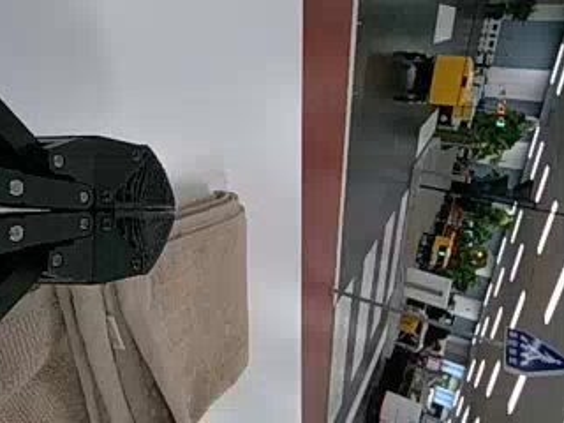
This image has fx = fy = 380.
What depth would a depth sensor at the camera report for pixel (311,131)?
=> 2.54 metres
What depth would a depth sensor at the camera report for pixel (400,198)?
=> 6.24 metres
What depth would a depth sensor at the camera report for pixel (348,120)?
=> 3.14 metres
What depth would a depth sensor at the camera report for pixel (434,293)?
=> 7.53 metres
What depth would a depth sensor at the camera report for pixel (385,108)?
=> 4.17 metres
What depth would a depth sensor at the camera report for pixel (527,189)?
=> 5.87 metres
